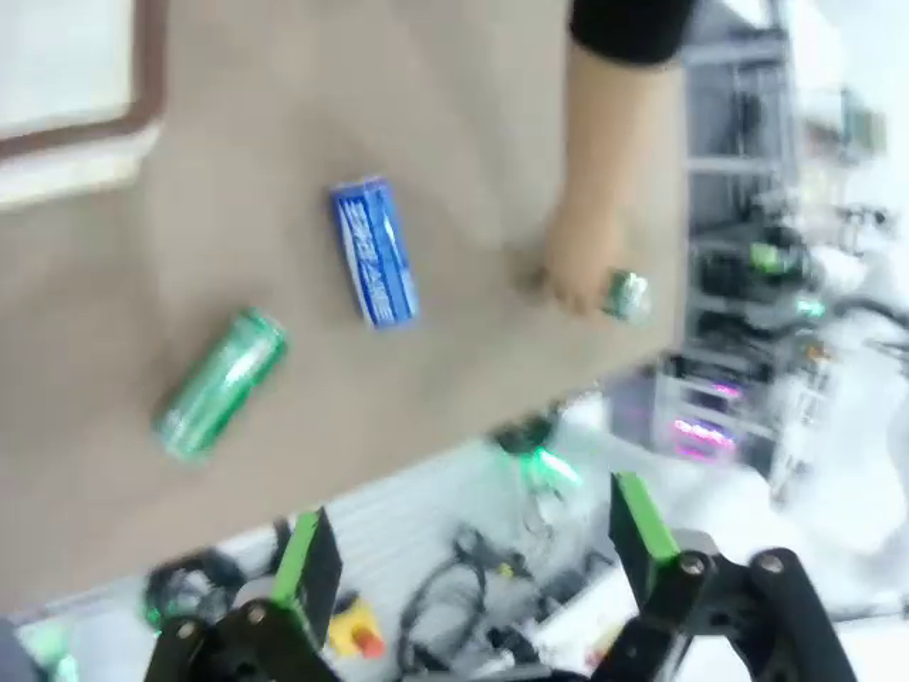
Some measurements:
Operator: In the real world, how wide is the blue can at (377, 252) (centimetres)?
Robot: Approximately 5.2 centimetres
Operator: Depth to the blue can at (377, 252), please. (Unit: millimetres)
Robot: Approximately 430 millimetres
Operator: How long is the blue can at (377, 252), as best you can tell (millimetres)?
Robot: Approximately 130 millimetres
